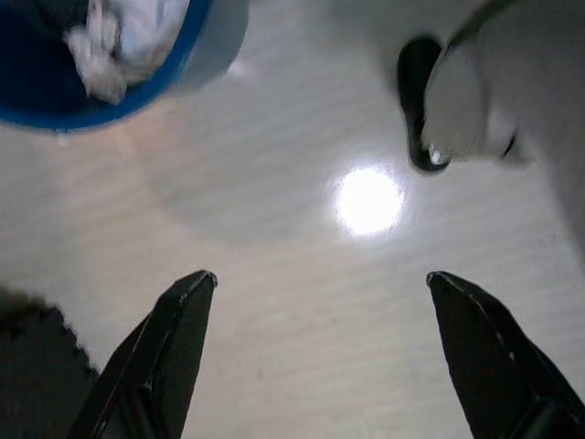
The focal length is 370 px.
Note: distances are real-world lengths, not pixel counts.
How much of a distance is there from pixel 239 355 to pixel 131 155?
1.339 ft

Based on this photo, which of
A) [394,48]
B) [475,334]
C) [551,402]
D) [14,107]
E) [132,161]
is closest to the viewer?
[551,402]

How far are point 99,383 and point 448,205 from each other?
0.601 metres

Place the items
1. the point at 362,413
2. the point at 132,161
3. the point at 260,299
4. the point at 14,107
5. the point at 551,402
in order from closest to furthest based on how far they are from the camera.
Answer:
the point at 551,402 < the point at 14,107 < the point at 132,161 < the point at 260,299 < the point at 362,413

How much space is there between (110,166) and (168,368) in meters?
0.603

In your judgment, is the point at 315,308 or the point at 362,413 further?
the point at 362,413

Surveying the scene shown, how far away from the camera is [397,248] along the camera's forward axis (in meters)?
0.623

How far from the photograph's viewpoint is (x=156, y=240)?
2.094ft

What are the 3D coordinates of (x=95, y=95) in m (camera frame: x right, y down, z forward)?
(-0.214, -0.132, 0.396)

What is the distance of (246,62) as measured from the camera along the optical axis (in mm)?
535

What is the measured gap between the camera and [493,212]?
0.596 meters

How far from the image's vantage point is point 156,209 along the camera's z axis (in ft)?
2.032

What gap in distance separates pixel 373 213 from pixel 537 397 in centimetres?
54.8

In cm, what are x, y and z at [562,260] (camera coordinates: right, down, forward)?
(44.4, 6.9, 61.6)

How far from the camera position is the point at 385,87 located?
54.4 centimetres

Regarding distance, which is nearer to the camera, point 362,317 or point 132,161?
point 132,161

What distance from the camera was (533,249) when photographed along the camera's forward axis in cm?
61.2

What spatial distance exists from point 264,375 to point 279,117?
0.483 metres

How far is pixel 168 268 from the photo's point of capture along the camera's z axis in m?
0.655

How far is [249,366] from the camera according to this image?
0.711 m

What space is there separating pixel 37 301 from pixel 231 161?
0.469 meters

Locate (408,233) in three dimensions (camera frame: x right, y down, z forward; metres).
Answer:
(0.185, 0.025, 0.614)

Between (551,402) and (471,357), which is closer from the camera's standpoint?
(551,402)
